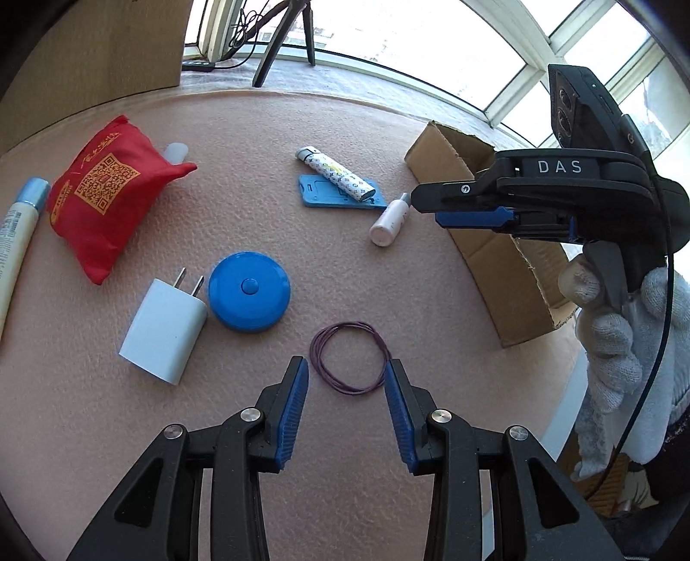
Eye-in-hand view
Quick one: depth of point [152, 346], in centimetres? 10.3
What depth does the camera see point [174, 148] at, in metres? 0.164
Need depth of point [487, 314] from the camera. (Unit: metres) 0.241
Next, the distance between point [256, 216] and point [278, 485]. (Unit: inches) 7.1
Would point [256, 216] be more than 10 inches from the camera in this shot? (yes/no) no
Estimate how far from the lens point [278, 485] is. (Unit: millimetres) 117
